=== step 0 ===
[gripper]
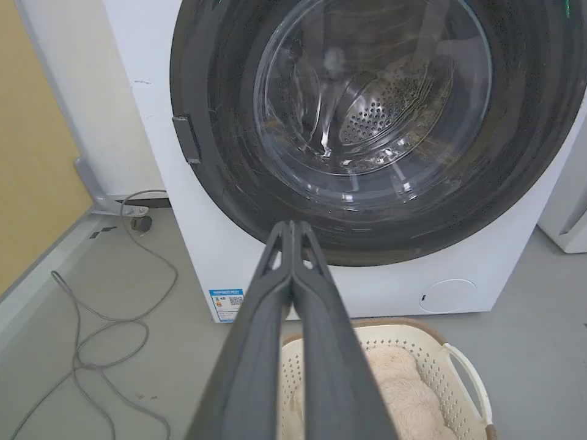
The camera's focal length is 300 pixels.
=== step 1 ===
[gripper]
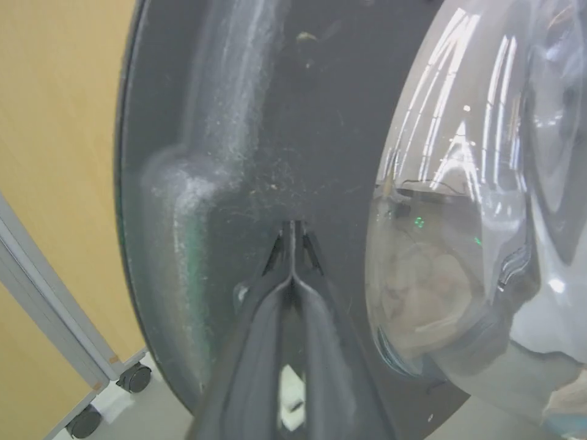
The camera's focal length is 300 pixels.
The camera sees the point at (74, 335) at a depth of 20.6 inches.
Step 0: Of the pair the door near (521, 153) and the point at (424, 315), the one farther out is the point at (424, 315).
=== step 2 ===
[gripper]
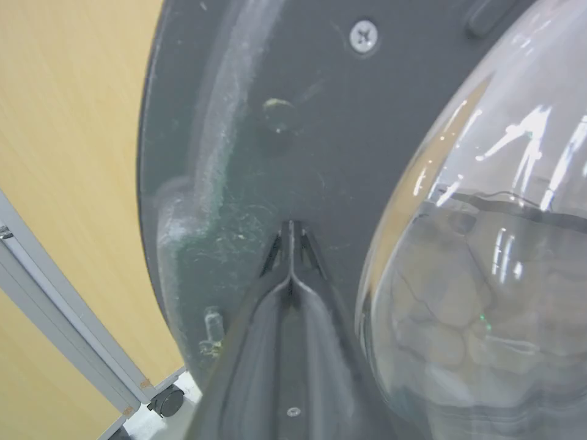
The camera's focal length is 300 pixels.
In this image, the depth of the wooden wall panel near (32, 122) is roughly 11.8 inches.
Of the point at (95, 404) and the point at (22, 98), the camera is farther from the point at (95, 404).
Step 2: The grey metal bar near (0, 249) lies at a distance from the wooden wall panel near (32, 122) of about 6.0 inches.
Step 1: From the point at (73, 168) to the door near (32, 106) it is 3.7 inches.
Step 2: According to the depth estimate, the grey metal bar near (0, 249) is 13.1 inches from the camera.
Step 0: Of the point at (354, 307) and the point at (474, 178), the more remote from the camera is the point at (354, 307).
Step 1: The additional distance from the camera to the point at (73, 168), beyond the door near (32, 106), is 2.3 inches.
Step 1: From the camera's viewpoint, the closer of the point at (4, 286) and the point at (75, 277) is the point at (4, 286).
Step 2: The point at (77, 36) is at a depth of 11.8 inches.
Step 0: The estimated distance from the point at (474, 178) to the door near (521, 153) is 2.5 inches.
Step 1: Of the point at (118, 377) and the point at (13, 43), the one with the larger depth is the point at (118, 377).
